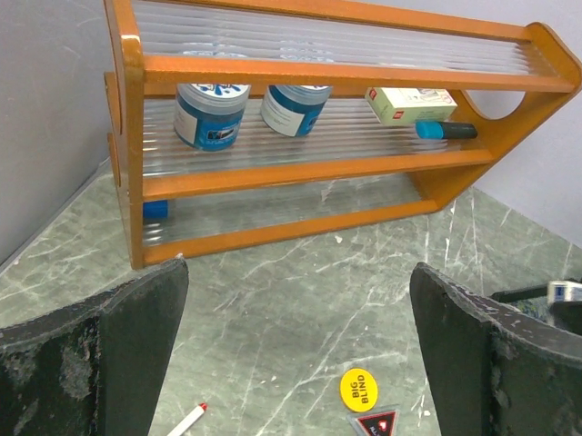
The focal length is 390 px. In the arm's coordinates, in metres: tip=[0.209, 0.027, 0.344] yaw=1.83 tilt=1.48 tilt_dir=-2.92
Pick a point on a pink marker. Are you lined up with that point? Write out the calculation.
Pink marker: at (196, 412)
Going straight down, the gripper lands at: (188, 402)
Offset right in the picture ≈ 0.010 m
Offset up in the picture ≈ -0.011 m
Picture right, in the arm's axes = (cos(yaw), sin(yaw)) = (cos(1.83), sin(1.83)) = (-0.256, 0.967)
Picture up, in the arm's axes = (-sin(yaw), cos(yaw)) = (-0.967, -0.256)
Move = offset right × picture right + offset up × picture up = 0.010 × (-0.256, 0.967) + (-0.011) × (-0.967, -0.256) = (0.008, 0.012) m
Goal = tip + move = (0.209, 0.027) + (0.008, 0.012) = (0.217, 0.039) m
Length of the move = √(0.008² + 0.012²) = 0.014 m
Lined up (within 0.02 m)? 0.014 < 0.02, so yes
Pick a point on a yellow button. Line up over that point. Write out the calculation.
Yellow button: at (357, 381)
Going straight down, the gripper lands at: (188, 402)
Offset right in the picture ≈ 0.196 m
Offset up in the picture ≈ 0.035 m
Picture right, in the arm's axes = (cos(yaw), sin(yaw)) = (cos(1.83), sin(1.83)) = (-0.256, 0.967)
Picture up, in the arm's axes = (-sin(yaw), cos(yaw)) = (-0.967, -0.256)
Move = offset right × picture right + offset up × picture up = 0.196 × (-0.256, 0.967) + 0.035 × (-0.967, -0.256) = (-0.084, 0.181) m
Goal = tip + move = (0.209, 0.027) + (-0.084, 0.181) = (0.125, 0.208) m
Length of the move = √((-0.084)² + 0.181²) = 0.200 m
Lined up to begin with (within 0.02 m)? 0.200 ≥ 0.02, so no
